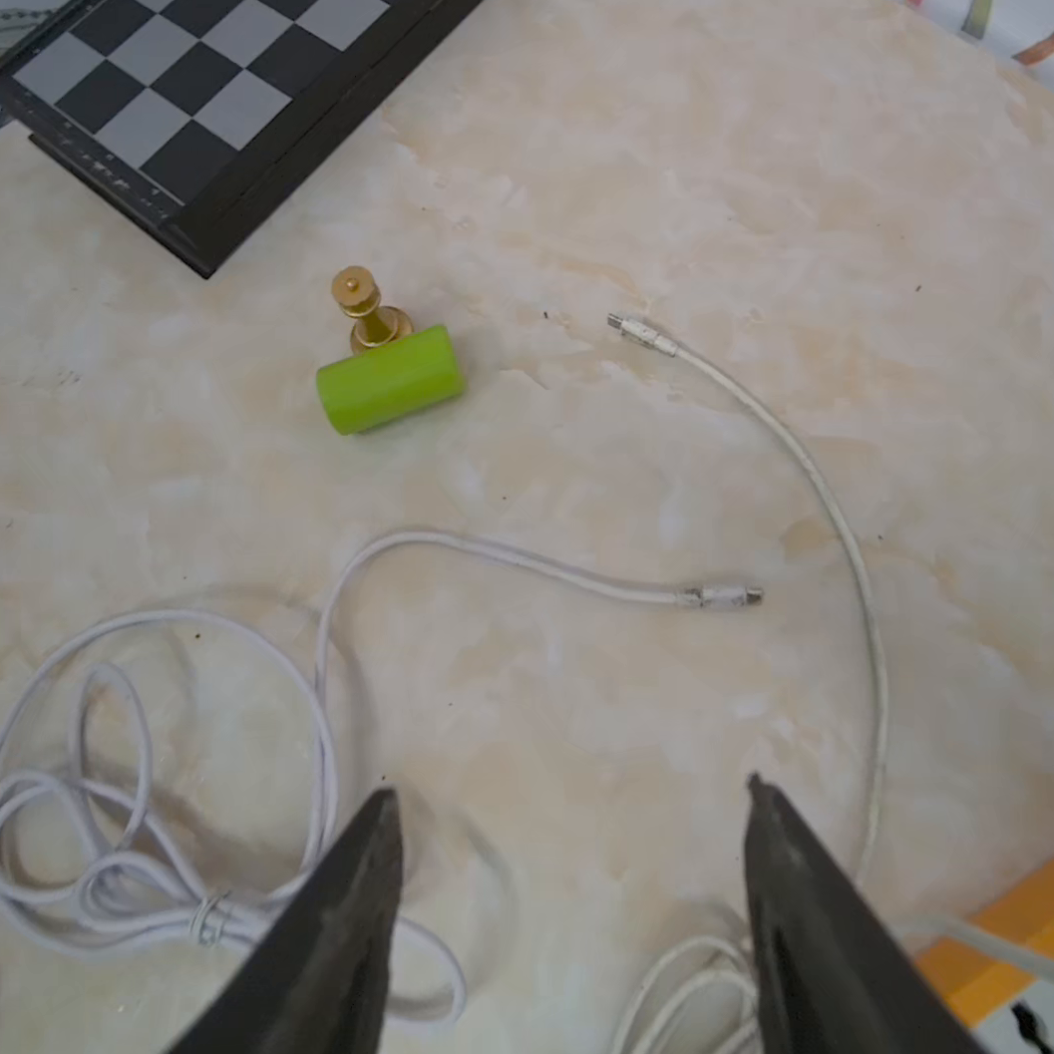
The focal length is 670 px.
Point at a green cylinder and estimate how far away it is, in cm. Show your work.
Location: (406, 375)
Edges: (323, 406), (455, 357)
Size in the image = sqrt((455 - 323)**2 + (406 - 357)**2) = 141 px
True size ~ 5.8 cm
Depth = focal length * true size / size in the image = 670 * 5.8 / 141 = 27.6 cm
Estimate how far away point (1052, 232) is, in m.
0.310
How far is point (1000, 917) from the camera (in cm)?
21.3
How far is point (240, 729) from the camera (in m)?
0.258
